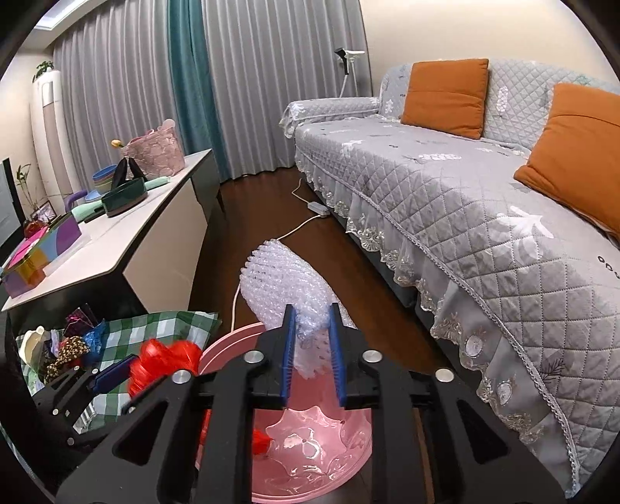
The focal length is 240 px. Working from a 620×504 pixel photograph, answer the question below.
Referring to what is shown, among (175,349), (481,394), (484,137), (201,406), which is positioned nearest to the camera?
(201,406)

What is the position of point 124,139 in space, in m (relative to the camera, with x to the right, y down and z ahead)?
(-1.664, -1.032, 1.464)

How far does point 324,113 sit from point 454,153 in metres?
1.165

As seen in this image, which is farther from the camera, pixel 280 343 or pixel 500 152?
pixel 500 152

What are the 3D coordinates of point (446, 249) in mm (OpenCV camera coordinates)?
(234, -9, 359)

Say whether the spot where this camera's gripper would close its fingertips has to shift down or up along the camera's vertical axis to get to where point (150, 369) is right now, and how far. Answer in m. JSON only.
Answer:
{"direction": "down", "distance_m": 0.054}

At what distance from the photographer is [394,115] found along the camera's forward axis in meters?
1.297

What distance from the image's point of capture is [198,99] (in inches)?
58.51

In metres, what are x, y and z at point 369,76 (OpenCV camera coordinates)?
(0.553, -1.632, 1.691)

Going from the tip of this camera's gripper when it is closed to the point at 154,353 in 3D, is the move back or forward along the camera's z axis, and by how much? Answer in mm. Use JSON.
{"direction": "forward", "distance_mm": 20}

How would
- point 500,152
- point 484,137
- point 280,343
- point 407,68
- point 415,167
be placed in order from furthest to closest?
point 407,68, point 484,137, point 500,152, point 415,167, point 280,343

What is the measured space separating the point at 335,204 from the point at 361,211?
214 mm

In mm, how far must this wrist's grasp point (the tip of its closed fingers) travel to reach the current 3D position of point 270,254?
54

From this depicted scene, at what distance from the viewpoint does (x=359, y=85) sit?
1712 mm

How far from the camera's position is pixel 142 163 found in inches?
25.24

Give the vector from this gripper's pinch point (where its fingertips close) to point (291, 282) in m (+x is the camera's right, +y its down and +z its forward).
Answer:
(-0.011, -0.021, 0.007)

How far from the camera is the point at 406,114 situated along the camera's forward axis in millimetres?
1026

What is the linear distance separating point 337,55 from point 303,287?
2.305 meters

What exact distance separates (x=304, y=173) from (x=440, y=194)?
116.1 cm

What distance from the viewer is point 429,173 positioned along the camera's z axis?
1.254ft

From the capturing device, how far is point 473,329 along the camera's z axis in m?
0.320

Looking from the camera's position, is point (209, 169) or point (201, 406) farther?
point (209, 169)

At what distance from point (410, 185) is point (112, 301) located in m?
0.576

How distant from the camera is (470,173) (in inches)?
14.36

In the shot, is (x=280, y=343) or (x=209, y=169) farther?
(x=209, y=169)

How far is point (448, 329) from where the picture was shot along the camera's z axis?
39.0 cm

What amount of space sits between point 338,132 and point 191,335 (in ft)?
3.113
